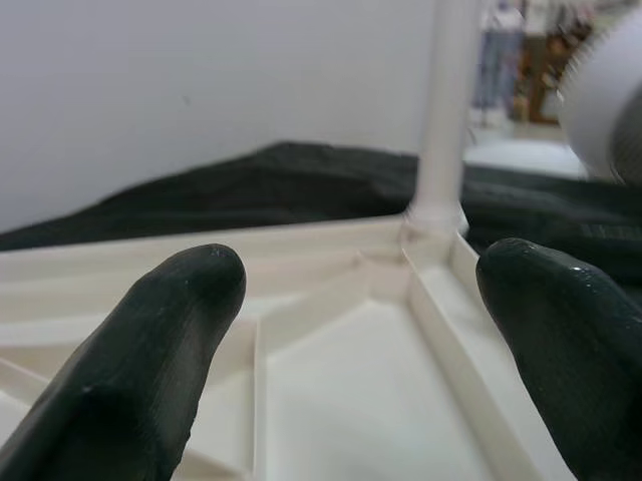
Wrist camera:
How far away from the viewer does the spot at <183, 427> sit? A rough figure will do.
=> Around 0.07 m
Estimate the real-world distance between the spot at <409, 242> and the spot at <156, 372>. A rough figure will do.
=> Around 0.28 m
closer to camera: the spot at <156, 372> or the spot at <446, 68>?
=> The spot at <156, 372>
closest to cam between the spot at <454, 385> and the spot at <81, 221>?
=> The spot at <454, 385>
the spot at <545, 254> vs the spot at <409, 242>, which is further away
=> The spot at <409, 242>
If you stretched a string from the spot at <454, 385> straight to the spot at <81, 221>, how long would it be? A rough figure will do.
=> Around 0.40 m
